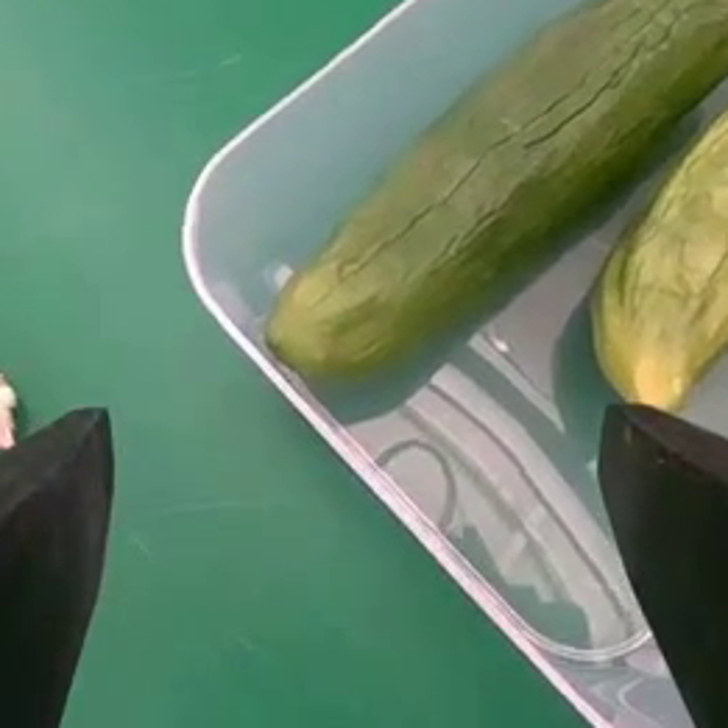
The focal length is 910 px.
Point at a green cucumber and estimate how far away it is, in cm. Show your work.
Position in the image: (536, 149)
Opposite edges: (470, 89), (584, 219)
Apparent span = sqrt((584 - 470)^2 + (219 - 89)^2) = 173 px
Real span ≈ 4.2 cm
Distance from the camera = focal length * real span / apparent span = 910 * 4.2 / 173 = 22.1 cm
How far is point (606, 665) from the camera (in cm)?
21.5
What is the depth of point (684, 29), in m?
0.219
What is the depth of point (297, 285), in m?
0.208
